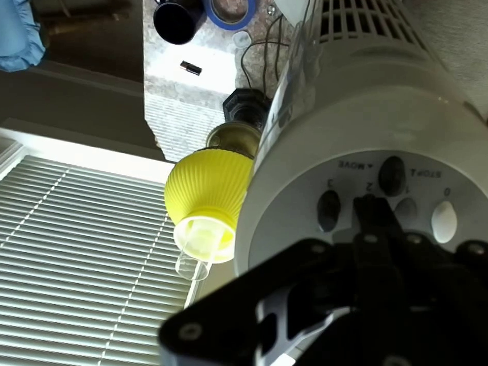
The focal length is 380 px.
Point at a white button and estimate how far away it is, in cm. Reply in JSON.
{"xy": [444, 216], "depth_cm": 17.2}
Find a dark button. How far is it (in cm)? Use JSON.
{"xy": [330, 202], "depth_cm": 17.2}
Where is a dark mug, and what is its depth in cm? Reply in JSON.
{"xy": [179, 16], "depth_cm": 75.6}
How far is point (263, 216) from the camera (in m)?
0.180
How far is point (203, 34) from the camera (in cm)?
84.6
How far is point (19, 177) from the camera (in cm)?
104.1
